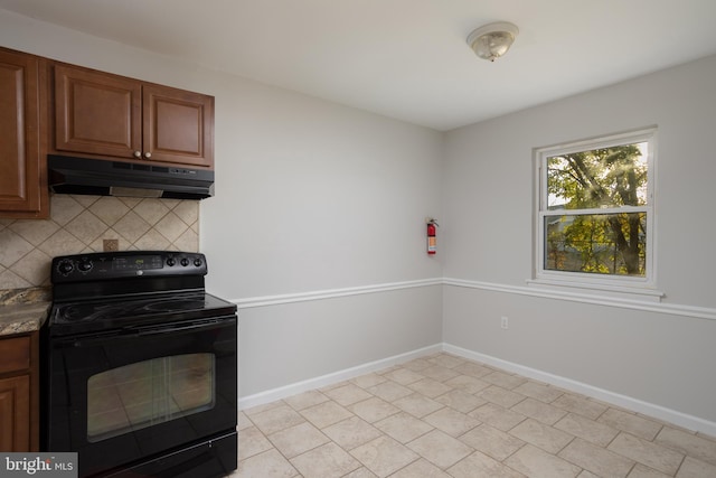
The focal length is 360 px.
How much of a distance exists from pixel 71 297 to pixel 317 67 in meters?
2.07

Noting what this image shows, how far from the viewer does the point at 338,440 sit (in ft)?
7.61

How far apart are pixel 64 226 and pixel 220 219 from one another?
87 cm

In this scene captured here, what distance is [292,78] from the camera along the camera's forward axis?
8.98 ft

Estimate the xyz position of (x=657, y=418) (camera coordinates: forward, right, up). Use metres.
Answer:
(2.61, 2.14, -1.28)

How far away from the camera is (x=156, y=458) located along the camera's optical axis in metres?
1.75

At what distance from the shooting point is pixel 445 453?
2188mm

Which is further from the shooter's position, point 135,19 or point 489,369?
point 489,369

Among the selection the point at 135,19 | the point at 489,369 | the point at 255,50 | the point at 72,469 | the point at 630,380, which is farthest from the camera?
the point at 489,369

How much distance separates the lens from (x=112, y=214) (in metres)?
2.21

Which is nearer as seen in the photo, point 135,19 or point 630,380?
point 135,19

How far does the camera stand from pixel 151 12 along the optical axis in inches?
75.6

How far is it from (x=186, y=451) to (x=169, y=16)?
7.45 feet

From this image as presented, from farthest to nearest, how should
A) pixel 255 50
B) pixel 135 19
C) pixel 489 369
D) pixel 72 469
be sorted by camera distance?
pixel 489 369 > pixel 255 50 > pixel 135 19 > pixel 72 469

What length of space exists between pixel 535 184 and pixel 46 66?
3.55 m

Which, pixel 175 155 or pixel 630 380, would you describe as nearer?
pixel 175 155

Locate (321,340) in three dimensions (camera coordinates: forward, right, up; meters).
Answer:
(3.17, -0.32, -0.88)

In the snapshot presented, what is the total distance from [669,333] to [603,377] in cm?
60

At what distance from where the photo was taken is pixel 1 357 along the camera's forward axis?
1472 millimetres

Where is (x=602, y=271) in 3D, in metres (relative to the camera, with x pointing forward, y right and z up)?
(3.02, 2.03, -0.27)

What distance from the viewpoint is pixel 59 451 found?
153 cm

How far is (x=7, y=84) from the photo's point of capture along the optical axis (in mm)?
1690

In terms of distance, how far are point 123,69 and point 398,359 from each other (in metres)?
3.28
